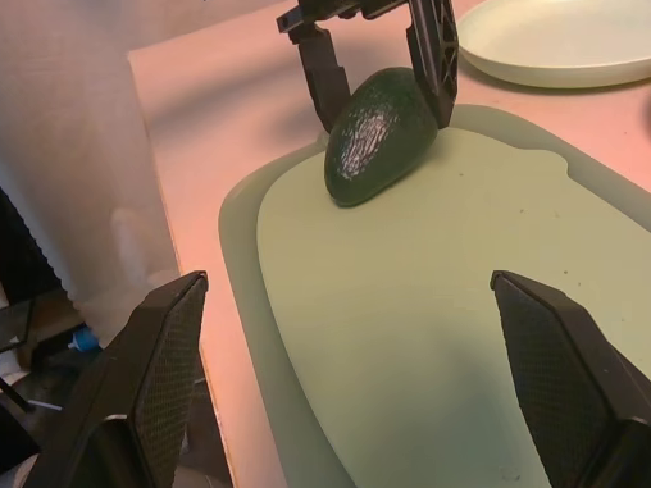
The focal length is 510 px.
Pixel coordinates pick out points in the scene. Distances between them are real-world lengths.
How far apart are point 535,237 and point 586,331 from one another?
0.18 m

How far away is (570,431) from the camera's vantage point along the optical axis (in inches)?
3.46

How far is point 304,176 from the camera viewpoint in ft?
1.13

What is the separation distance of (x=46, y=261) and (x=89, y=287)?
9.8 centimetres

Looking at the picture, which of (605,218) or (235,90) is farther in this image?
(235,90)

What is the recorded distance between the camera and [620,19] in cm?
42.6

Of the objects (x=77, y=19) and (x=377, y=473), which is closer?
(x=377, y=473)

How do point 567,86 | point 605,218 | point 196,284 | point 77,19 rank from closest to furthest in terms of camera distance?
1. point 196,284
2. point 605,218
3. point 567,86
4. point 77,19

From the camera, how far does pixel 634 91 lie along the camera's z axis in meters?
0.35

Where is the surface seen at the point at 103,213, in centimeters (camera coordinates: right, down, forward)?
(-43.1, -6.0, 96.4)

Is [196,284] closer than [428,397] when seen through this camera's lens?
Yes

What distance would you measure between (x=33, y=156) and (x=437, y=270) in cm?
85.2

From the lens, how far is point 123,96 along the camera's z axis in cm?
86.4

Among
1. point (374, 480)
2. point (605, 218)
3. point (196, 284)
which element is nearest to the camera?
point (196, 284)

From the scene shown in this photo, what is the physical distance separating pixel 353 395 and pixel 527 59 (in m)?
0.32

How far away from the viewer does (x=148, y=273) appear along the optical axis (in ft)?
3.50

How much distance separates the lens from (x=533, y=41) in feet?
1.42

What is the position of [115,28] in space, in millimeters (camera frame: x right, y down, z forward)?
(-337, -346, 805)

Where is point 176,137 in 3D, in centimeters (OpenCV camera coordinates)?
(-12.9, -9.2, 43.3)

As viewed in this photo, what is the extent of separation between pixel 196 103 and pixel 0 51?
51.2 centimetres

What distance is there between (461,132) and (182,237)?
0.20 m

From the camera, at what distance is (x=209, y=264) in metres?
0.30

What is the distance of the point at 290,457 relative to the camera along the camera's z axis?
20.1 centimetres
